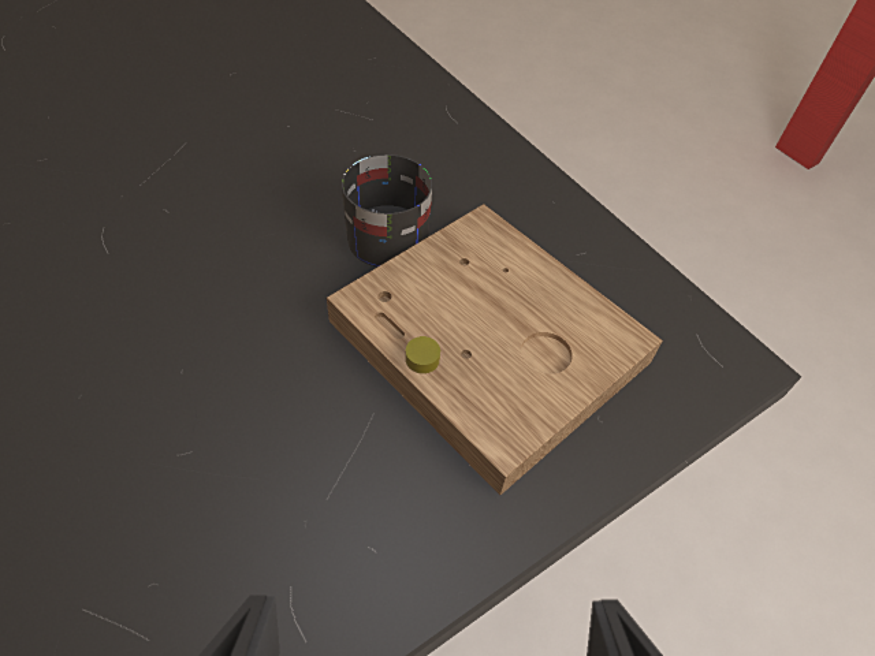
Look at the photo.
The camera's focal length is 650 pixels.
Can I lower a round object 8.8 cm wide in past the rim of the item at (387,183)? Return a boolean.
False

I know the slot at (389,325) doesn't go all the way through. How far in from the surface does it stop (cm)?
0.5

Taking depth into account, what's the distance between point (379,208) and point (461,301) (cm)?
12.3

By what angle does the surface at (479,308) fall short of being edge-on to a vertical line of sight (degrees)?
90

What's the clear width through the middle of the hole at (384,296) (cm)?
0.9

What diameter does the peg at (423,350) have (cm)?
2.1

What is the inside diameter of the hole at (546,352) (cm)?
3.2

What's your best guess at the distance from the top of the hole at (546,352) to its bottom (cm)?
0.5

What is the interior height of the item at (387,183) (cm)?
4.7

